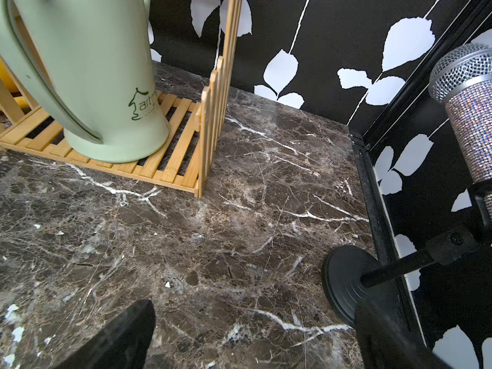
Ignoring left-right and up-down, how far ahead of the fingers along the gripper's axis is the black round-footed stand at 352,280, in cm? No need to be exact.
15
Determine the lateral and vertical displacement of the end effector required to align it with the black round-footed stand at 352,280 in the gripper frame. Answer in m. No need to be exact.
0.14 right, 0.15 down
